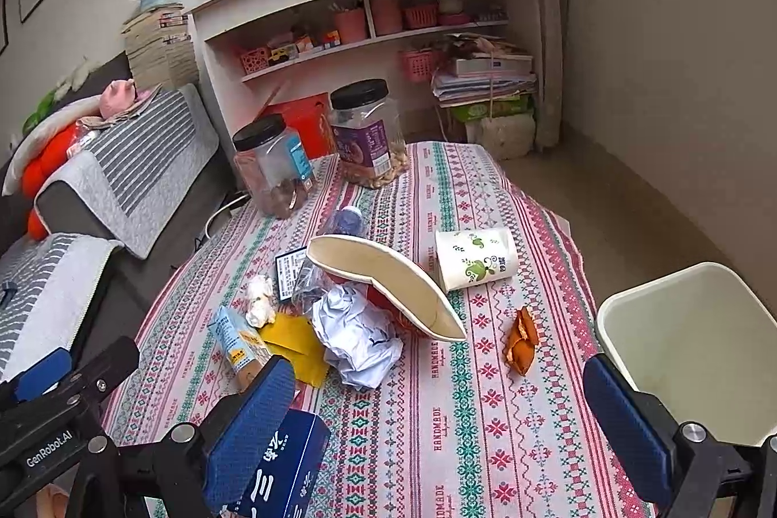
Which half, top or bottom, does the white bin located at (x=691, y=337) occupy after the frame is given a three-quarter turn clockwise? top
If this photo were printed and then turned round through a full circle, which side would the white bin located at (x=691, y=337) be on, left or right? right
